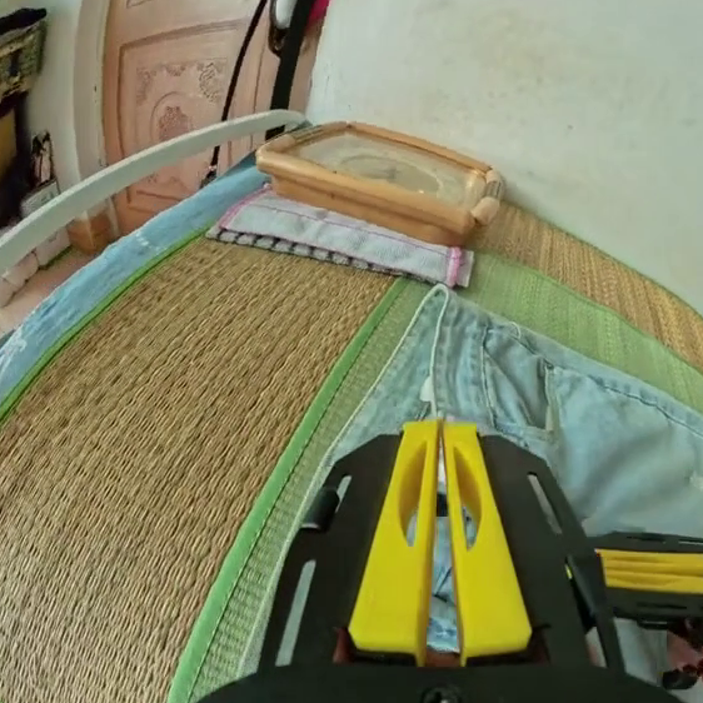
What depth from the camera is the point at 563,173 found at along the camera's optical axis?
2.177 feet

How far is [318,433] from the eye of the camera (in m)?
0.293

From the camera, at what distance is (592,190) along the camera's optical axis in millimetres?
652

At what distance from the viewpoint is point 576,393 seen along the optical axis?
0.342 m

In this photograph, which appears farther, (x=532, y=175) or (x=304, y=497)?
(x=532, y=175)

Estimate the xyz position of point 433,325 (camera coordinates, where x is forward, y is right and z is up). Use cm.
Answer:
(39.6, 9.1, 3.1)

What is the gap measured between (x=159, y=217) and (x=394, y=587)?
0.608m

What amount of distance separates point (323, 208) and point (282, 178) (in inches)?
3.31

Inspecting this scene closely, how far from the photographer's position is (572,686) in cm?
3.0

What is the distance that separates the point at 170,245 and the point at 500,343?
0.443 m

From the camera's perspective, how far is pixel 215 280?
0.420 metres

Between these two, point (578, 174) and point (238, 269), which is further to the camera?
point (578, 174)

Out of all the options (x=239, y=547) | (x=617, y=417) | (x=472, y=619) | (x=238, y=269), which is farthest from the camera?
(x=238, y=269)

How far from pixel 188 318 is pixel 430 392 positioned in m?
0.267

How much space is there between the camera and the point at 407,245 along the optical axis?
48.2 centimetres

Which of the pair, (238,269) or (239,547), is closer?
(239,547)

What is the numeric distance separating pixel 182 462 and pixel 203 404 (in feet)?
0.184

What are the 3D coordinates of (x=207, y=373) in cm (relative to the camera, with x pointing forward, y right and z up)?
(32.7, -13.6, -1.5)

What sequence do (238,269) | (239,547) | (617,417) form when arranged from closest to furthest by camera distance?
(239,547), (617,417), (238,269)

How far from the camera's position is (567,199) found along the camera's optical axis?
69.5 centimetres

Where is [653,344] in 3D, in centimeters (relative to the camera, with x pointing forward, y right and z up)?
(49.5, 54.5, 4.4)

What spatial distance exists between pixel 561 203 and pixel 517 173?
0.407ft

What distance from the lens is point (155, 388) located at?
0.308 metres
